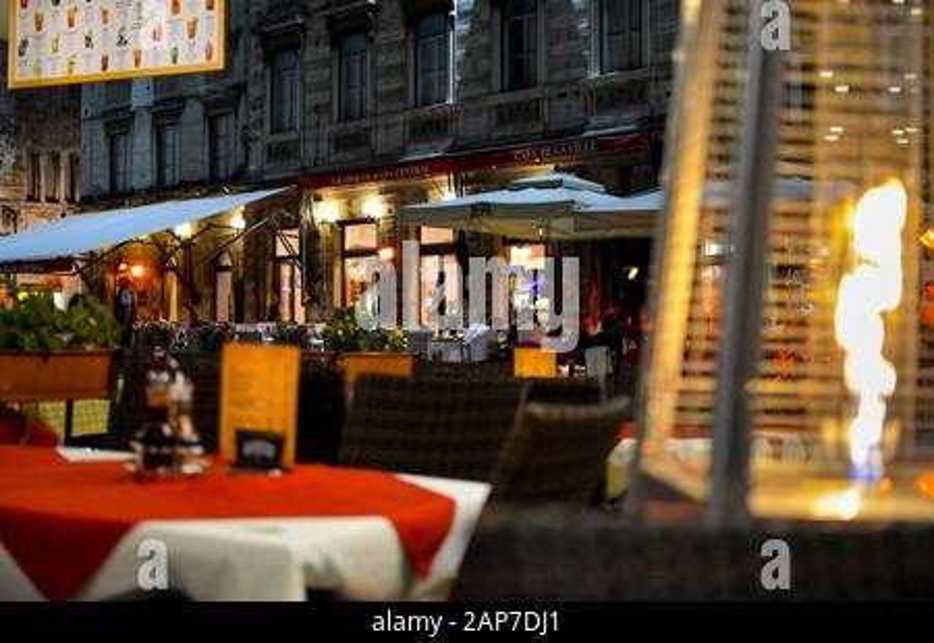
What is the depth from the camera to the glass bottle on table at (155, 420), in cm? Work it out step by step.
Opposite edges: (153, 366), (152, 474)
Actual size across the view ≈ 24.2 cm
Size in the image = √((153 − 152)² + (474 − 366)²) = 108 px
Focal length ≈ 1270 px
Distance = focal length × actual size / size in the image = 1270 × 24.2 / 108 = 284.6 cm
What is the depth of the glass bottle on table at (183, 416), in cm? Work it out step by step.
Opposite edges: (176, 360), (187, 474)
Actual size across the view ≈ 26.2 cm
Size in the image = √((187 − 176)² + (474 − 360)²) = 115 px
Distance = focal length × actual size / size in the image = 1270 × 26.2 / 115 = 289.3 cm
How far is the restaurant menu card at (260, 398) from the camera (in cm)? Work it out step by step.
Opposite edges: (242, 343), (236, 465)
Actual size across the view ≈ 28.5 cm
Size in the image = √((242 − 236)² + (465 − 343)²) = 122 px
Distance = focal length × actual size / size in the image = 1270 × 28.5 / 122 = 296.7 cm
